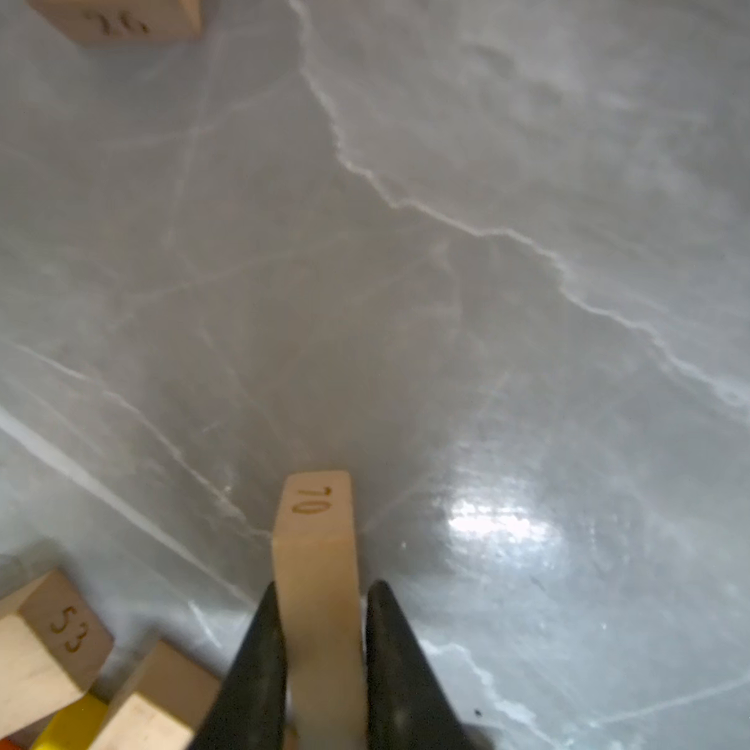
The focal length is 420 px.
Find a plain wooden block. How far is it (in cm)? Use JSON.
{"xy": [313, 524], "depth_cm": 7.8}
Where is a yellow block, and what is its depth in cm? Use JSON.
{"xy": [80, 717], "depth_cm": 10.7}
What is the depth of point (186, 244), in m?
0.086
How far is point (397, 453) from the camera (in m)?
0.095
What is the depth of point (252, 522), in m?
0.099
